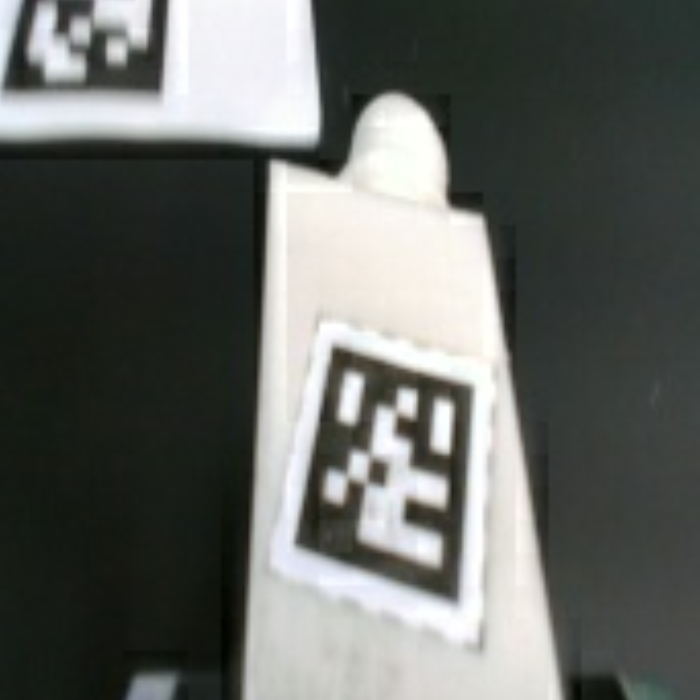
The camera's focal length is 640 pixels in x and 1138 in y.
Prompt: Can you tell if the spot at pixel (247, 124) is closer to the camera than the spot at pixel (636, 34)? (yes/no)
Response: Yes

Prompt: Can you tell if the spot at pixel (509, 96) is closer to the camera than the spot at pixel (2, 124)? (yes/no)
Response: No

Prompt: Can you tell if the spot at pixel (579, 259) is closer to the camera than the spot at pixel (182, 636)? (yes/no)
Response: No

Prompt: Range to the spot at pixel (108, 202), in cm? A rough figure will do.
Response: The depth is 19 cm.

Prompt: I'd like to know the distance between the spot at pixel (2, 124) and the spot at pixel (182, 636). Report lengths in cm. A rough figure will do.
Response: Somewhere around 12 cm.

